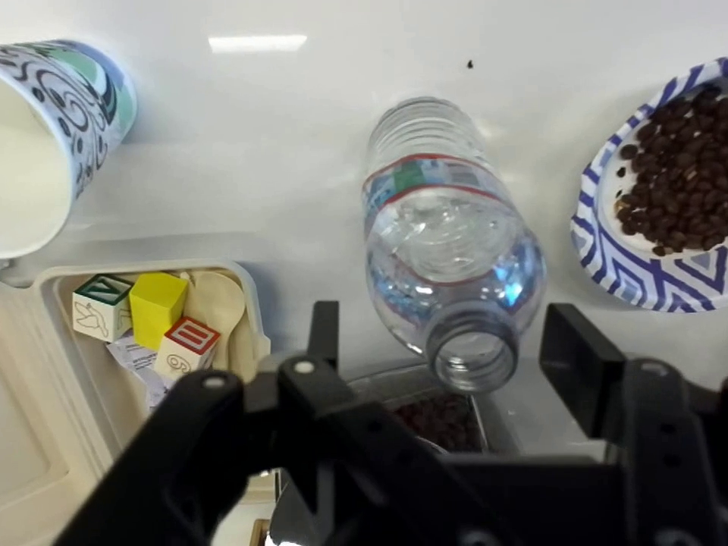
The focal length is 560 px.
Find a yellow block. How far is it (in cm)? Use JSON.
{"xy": [157, 299], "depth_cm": 34.7}
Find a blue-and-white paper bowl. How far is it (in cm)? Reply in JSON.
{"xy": [705, 283], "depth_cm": 32.9}
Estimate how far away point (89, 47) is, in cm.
28.7
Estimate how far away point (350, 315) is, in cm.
38.2
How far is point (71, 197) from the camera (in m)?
0.227
